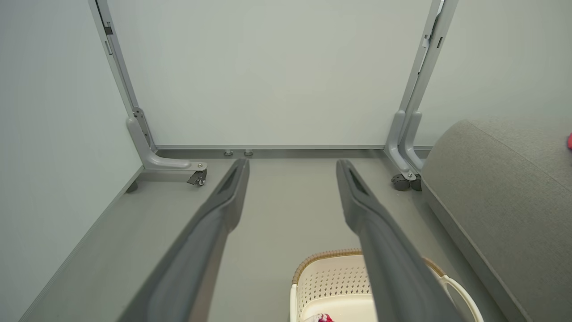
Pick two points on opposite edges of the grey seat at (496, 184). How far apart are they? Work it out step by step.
Actual size ≈ 41.5 cm
Edge pixels: (496, 120), (496, 301)
Size in pixels = 301 − 120 = 181 px
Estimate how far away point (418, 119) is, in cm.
83.6
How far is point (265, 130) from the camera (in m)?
0.837
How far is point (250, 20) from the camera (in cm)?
63.3
